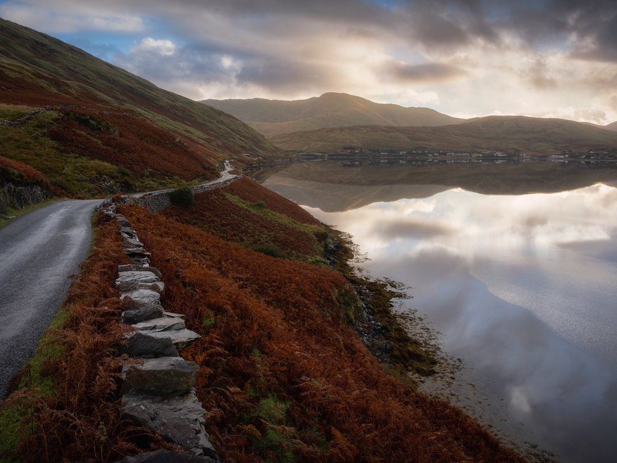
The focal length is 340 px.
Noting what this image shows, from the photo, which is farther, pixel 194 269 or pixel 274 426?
pixel 194 269

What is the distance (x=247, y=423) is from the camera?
701cm

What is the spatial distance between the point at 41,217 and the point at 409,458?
23.4 metres

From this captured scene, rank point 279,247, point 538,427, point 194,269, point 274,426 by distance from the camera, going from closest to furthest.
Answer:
point 274,426, point 194,269, point 538,427, point 279,247

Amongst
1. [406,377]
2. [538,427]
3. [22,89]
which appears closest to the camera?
[538,427]

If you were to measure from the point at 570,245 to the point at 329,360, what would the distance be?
41229mm

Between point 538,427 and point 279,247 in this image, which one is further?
point 279,247

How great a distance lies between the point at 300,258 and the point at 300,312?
1328 cm

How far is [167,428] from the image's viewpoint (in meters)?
4.97

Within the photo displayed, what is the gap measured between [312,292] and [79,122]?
41598mm

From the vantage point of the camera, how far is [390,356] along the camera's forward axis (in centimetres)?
2084

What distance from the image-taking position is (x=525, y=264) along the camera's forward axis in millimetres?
34869

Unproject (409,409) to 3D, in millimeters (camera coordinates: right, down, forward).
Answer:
(3831, 6794, 12887)

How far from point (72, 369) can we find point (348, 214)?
5720 cm

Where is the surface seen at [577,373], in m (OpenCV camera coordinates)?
(14.97, 7.90, 18.88)

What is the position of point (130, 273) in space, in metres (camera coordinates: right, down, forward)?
(-5.49, 1.29, 10.33)

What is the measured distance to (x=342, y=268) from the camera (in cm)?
3423

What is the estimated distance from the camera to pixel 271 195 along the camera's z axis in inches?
2064

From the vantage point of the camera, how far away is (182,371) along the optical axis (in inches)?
236

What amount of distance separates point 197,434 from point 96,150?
43293mm

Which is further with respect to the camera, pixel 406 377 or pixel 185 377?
pixel 406 377

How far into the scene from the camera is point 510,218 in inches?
2178

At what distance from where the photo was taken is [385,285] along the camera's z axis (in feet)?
102
